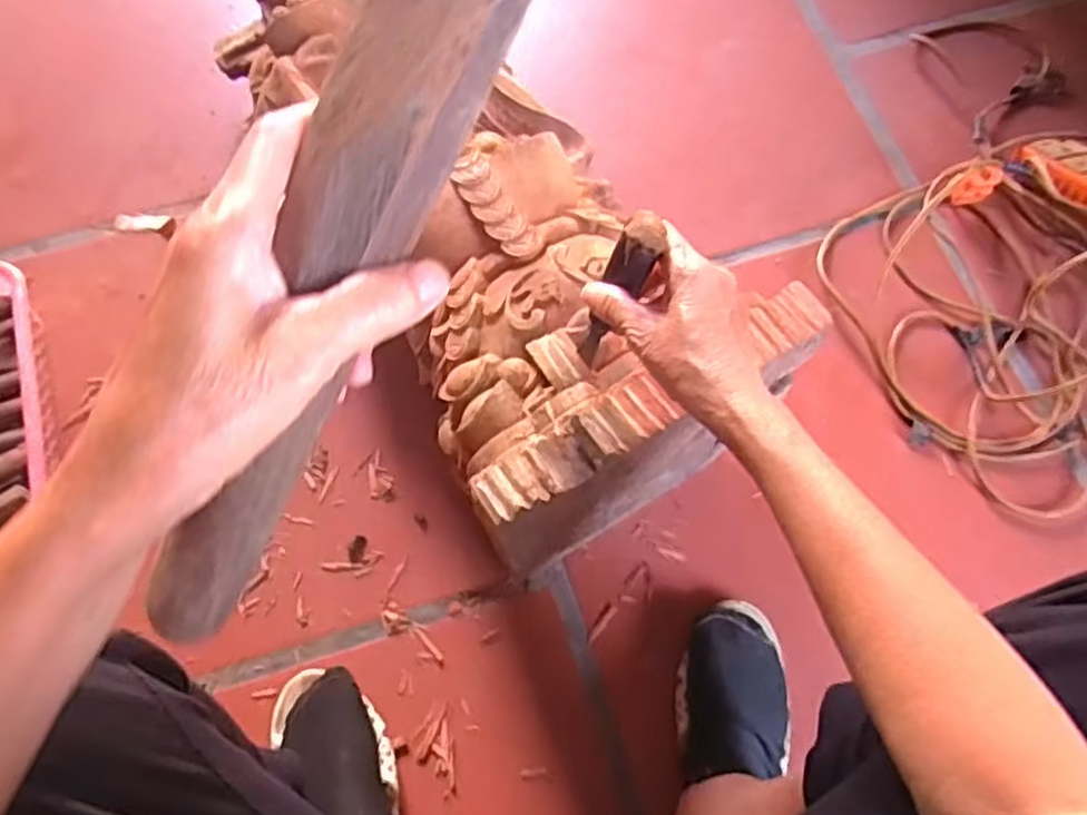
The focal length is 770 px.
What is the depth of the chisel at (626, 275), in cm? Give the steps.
Edge pixels: (658, 217), (580, 356)
Physical size ≈ 10.3 cm
Size in pixels = √((658 − 580)² + (356 − 217)²) = 159 px
Distance from the camera = focal length × physical size ÷ size in pixels = 770 × 10.3 ÷ 159 = 49.9 cm
